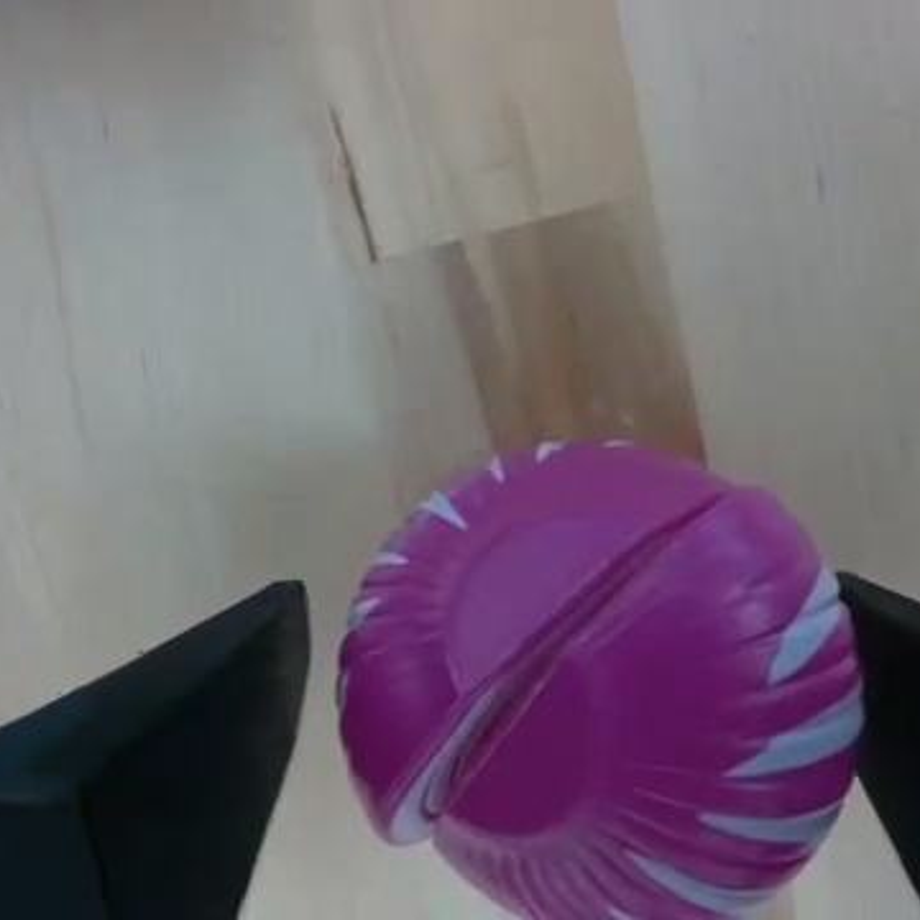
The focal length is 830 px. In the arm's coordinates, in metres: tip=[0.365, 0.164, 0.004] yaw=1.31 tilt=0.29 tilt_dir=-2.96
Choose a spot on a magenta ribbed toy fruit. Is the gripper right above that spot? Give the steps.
Magenta ribbed toy fruit: at (604, 678)
Where the gripper would land: (554, 613)
Offset right in the image: about 0.006 m
Offset up in the image: about 0.004 m
Image right, in the arm's axes = (cos(yaw), sin(yaw)) = (cos(1.31), sin(1.31)) = (0.258, 0.966)
Image up, in the arm's axes = (-sin(yaw), cos(yaw)) = (-0.966, 0.258)
Move = offset right * image right + offset up * image up = 0.006 * (0.258, 0.966) + 0.004 * (-0.966, 0.258) = (-0.002, 0.007) m
New position = tip + move = (0.365, 0.164) + (-0.002, 0.007) = (0.363, 0.171) m
Distance to move = sqrt((-0.002)^2 + 0.007^2) = 0.007 m
Lined up (within 0.02 m)? 0.007 < 0.02, so yes
